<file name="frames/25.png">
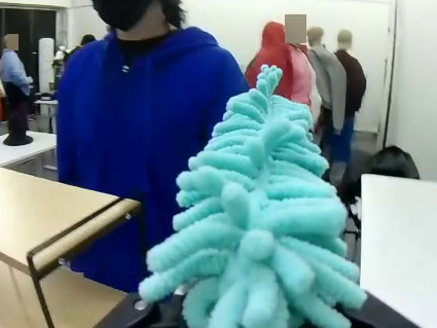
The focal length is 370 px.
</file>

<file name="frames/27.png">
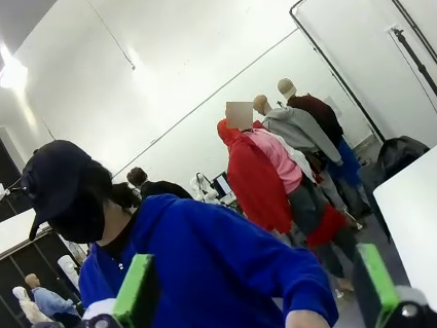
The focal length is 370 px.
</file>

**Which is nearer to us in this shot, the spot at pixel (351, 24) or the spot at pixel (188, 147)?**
Of the spot at pixel (351, 24) and the spot at pixel (188, 147), the one in front from the camera's view is the spot at pixel (351, 24).

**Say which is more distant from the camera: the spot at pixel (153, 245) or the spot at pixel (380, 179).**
Of the spot at pixel (153, 245) and the spot at pixel (380, 179), the more distant from the viewpoint is the spot at pixel (380, 179).

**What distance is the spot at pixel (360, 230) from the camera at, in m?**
The spot at pixel (360, 230) is at a depth of 3.08 m.

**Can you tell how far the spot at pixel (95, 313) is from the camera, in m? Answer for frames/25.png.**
The camera is separated from the spot at pixel (95, 313) by 0.53 m.

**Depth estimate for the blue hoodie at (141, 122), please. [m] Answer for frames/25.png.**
The distance from the camera to the blue hoodie at (141, 122) is 0.71 m.

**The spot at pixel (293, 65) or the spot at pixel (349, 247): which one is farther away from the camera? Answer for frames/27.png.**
Of the spot at pixel (293, 65) and the spot at pixel (349, 247), the more remote from the camera is the spot at pixel (293, 65).

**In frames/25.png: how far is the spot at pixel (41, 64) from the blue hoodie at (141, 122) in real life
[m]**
The segment joining the blue hoodie at (141, 122) and the spot at pixel (41, 64) has a length of 6.03 m.

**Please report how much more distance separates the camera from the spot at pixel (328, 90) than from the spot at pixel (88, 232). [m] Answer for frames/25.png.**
The spot at pixel (328, 90) is more remote from the camera than the spot at pixel (88, 232) by 2.55 m.

